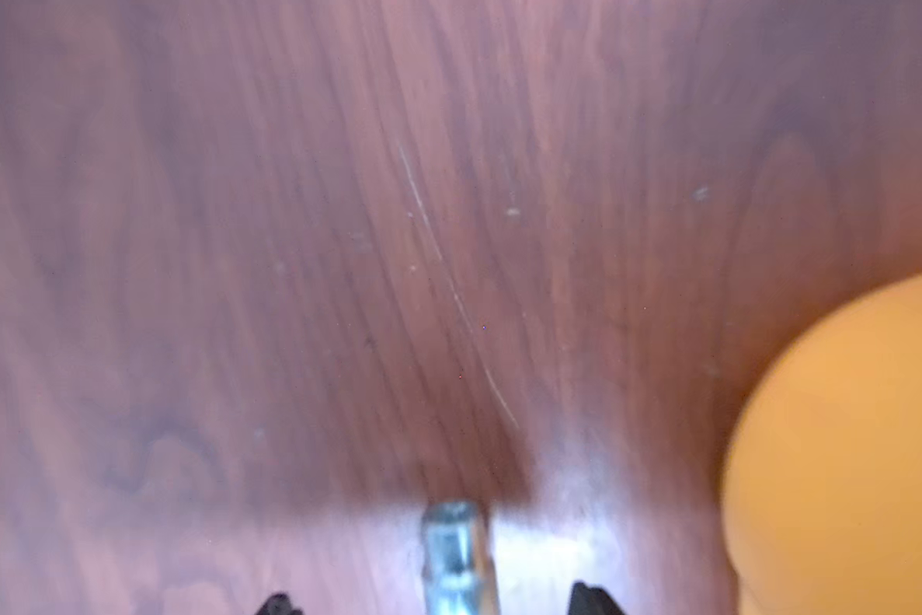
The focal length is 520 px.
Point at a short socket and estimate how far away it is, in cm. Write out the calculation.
Position in the image: (461, 586)
Edges: (423, 581), (495, 572)
Size in pixels = √((495 - 423)² + (581 - 572)²) = 73 px
True size ≈ 1.5 cm
Distance = focal length × true size / size in pixels = 520 × 1.5 / 73 = 10.7 cm
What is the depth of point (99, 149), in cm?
10.4
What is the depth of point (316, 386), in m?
0.11
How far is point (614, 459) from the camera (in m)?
0.11
